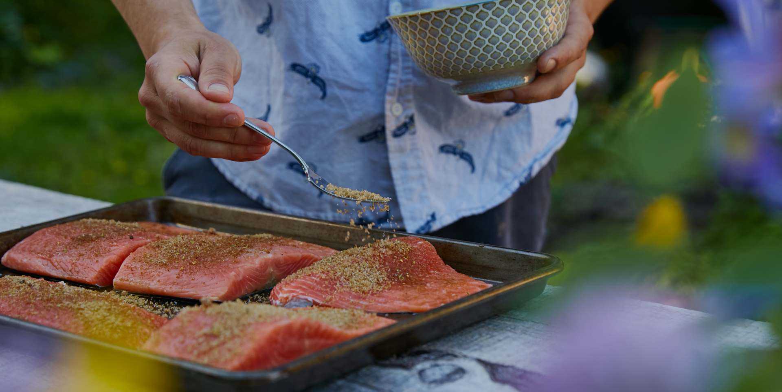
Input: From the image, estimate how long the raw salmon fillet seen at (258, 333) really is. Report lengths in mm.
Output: 150
